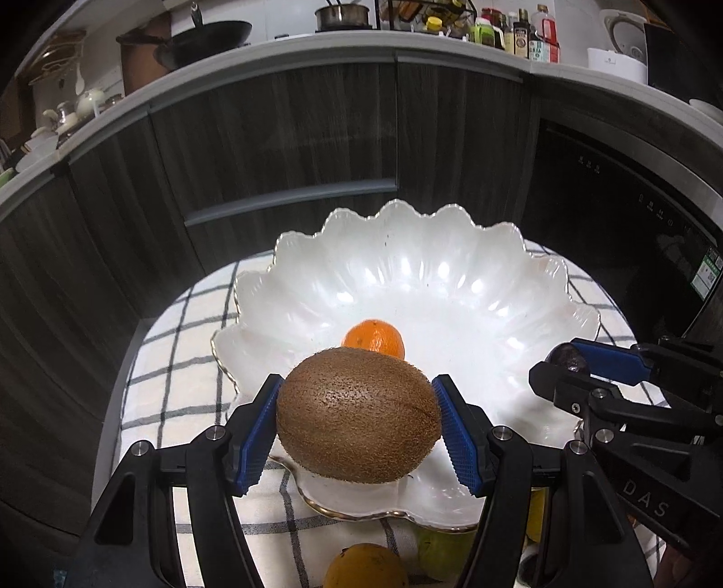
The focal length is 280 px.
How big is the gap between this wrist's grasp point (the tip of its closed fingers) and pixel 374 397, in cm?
4.5

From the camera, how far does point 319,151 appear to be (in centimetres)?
58.8

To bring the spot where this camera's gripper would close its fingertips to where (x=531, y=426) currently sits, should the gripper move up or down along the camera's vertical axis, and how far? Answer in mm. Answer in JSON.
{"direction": "down", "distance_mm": 50}

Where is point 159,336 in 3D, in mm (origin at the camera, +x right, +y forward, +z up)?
(-230, 262, -34)

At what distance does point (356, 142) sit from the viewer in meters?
0.582

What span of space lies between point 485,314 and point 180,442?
301mm

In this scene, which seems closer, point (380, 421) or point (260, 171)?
point (380, 421)

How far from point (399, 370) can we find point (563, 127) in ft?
2.475

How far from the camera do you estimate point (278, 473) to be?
0.543 ft

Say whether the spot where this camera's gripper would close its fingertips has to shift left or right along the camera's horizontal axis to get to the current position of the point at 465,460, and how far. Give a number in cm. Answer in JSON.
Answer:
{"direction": "right", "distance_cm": 3.3}

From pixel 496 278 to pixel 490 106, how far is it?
59.3 centimetres

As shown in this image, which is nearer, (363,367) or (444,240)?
(363,367)

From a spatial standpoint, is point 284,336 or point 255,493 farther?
point 284,336

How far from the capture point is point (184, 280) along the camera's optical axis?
30.35 inches

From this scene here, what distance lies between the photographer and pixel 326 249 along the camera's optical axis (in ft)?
0.889

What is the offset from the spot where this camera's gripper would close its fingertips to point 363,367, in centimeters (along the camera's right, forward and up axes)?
(0.2, -3.5, 1.4)

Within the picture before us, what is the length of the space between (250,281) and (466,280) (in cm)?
20.8

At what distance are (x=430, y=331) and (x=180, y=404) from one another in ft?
0.781

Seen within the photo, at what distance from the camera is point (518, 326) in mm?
228

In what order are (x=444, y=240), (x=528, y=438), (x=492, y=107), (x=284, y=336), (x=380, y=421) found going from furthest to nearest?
(x=492, y=107) > (x=444, y=240) > (x=284, y=336) > (x=528, y=438) > (x=380, y=421)

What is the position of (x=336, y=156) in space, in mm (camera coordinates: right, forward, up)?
(-52, 602, 365)

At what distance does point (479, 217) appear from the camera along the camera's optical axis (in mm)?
766

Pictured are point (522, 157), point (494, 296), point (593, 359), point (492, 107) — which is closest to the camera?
point (593, 359)

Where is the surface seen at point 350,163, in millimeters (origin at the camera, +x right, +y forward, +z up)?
(-18, 622, 353)

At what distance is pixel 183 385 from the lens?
217 mm

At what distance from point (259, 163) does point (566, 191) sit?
77.2 centimetres

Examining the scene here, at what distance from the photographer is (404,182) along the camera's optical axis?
0.669 metres
